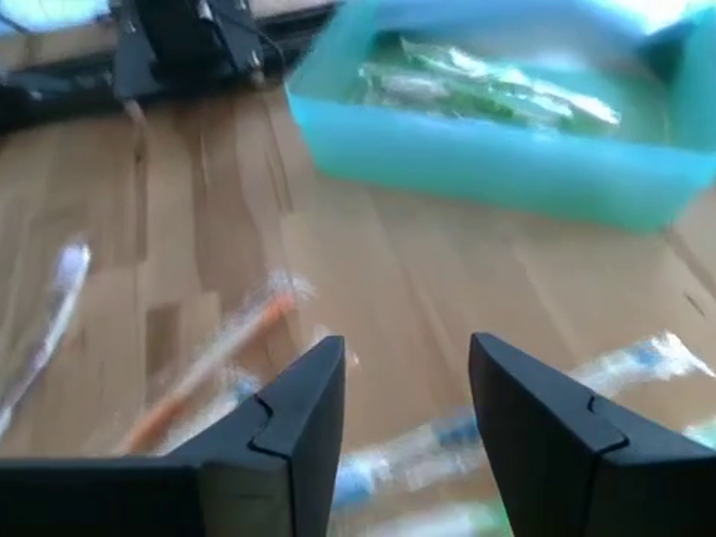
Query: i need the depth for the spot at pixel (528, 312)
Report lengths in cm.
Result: approx. 26.6 centimetres
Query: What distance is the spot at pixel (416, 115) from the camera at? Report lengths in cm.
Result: approx. 27.4 centimetres
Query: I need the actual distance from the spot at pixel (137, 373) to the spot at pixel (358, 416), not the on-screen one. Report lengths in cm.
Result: approx. 12.4 centimetres
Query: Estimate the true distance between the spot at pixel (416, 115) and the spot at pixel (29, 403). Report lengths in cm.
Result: approx. 26.4 centimetres
